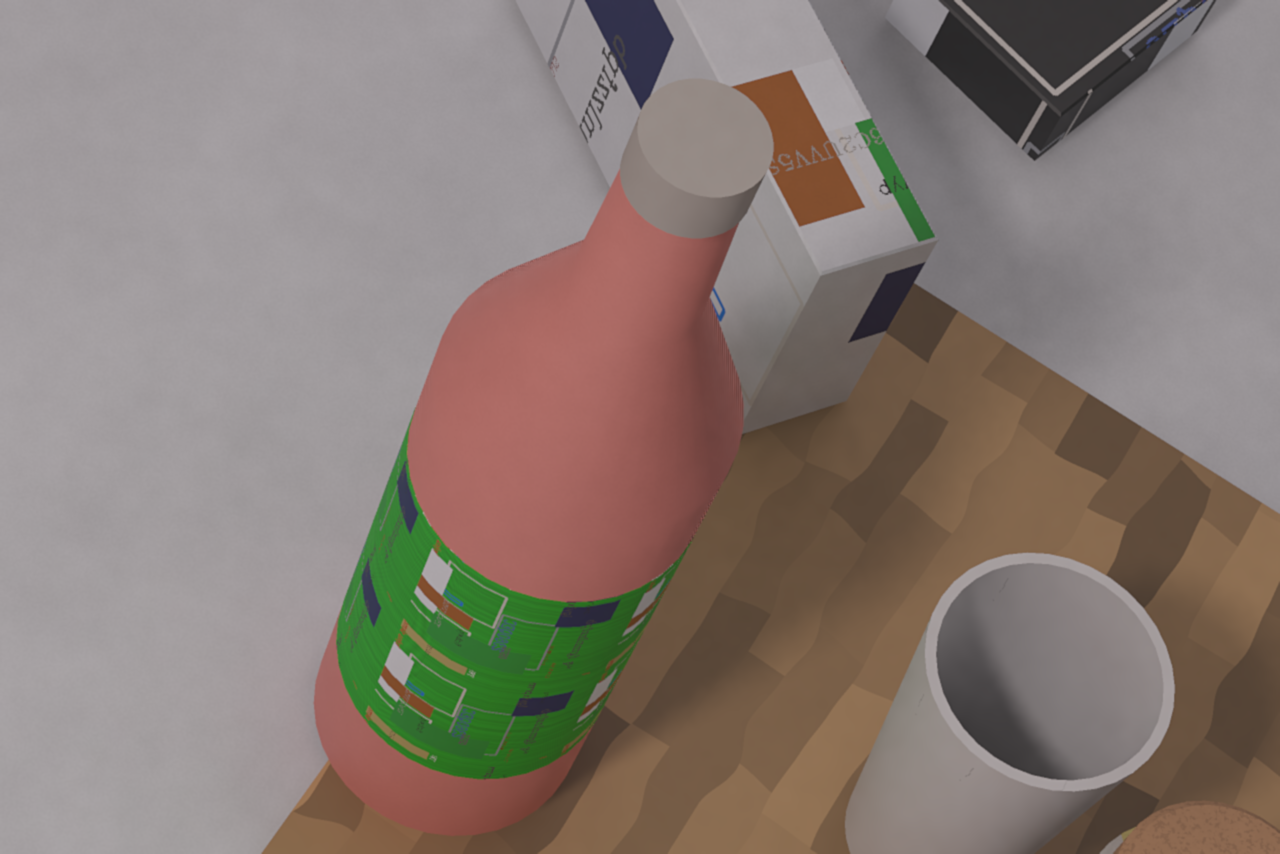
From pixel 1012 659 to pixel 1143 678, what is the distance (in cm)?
4.8

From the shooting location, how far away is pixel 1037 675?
1056 mm

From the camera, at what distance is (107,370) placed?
1.11 metres

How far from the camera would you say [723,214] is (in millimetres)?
825

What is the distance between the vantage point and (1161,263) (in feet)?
3.98

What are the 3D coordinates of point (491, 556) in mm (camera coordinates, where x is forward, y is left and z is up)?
(924, 36, -31)

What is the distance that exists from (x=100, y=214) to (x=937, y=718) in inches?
12.11

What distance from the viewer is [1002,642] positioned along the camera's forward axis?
1049 mm

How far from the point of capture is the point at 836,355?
112.2 centimetres

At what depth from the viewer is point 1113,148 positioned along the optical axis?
123.0cm

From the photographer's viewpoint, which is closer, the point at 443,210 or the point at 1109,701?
the point at 1109,701

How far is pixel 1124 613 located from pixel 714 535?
0.15m

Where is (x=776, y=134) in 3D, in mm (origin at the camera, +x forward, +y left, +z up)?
(1081, -38, 82)

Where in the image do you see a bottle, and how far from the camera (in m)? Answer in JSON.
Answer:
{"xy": [547, 488], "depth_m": 0.897}

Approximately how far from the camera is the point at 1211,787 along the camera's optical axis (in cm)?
112.5

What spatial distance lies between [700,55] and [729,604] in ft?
0.52

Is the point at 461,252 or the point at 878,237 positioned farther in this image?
the point at 461,252

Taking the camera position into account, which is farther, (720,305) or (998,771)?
(720,305)
